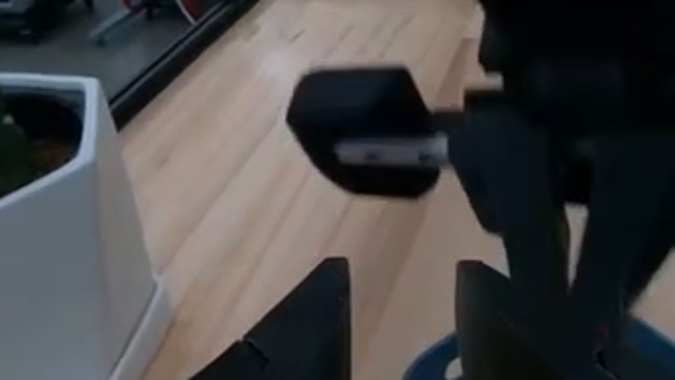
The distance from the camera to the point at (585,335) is 7.7 centimetres.
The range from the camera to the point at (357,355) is 32.8 centimetres.
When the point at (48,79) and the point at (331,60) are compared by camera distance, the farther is the point at (331,60).
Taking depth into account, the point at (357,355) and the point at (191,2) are 271.7 centimetres apart.
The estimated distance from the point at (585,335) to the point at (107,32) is 298.9 centimetres.
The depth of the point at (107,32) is 278.9 centimetres.
